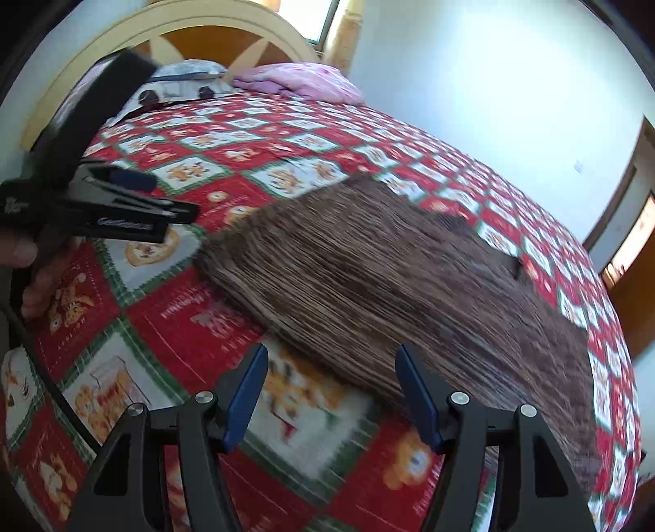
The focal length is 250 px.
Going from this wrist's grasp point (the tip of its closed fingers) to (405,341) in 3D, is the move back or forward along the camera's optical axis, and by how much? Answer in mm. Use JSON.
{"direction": "forward", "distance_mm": 26}

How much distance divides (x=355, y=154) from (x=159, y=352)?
44.2 cm

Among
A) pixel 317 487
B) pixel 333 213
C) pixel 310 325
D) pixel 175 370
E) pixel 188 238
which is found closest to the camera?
pixel 317 487

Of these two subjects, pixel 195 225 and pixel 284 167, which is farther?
pixel 284 167

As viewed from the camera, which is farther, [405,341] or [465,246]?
[465,246]

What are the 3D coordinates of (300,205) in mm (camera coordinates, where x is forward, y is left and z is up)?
(225, 27, 70)

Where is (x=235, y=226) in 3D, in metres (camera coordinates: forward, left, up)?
(0.179, 0.072, 0.042)

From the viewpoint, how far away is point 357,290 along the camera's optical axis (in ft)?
0.59

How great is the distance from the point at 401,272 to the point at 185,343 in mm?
167

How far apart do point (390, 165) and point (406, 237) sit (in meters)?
0.26

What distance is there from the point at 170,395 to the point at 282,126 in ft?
1.76

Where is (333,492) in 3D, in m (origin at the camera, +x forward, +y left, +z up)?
(0.088, -0.002, -0.100)

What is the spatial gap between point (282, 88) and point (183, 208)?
1.03 metres

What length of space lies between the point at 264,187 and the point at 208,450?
0.27 metres

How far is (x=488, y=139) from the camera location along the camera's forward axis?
145.0 centimetres

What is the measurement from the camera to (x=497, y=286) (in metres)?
0.21

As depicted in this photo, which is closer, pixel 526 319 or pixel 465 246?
pixel 526 319

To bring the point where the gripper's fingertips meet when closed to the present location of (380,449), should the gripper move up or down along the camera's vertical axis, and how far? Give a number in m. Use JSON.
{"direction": "down", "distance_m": 0.051}

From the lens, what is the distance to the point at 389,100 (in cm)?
168.5

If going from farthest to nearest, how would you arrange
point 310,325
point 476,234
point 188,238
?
point 476,234
point 188,238
point 310,325

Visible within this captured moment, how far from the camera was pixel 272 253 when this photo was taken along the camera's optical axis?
0.18 meters

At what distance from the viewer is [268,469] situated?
9.0cm

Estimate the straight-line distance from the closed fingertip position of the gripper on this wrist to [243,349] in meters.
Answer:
0.05

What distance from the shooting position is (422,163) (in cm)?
52.8

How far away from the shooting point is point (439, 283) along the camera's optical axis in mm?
199

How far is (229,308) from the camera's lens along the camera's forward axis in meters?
0.15

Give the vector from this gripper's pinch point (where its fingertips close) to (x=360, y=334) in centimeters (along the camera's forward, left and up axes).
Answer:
(2.5, -1.8, 0.4)
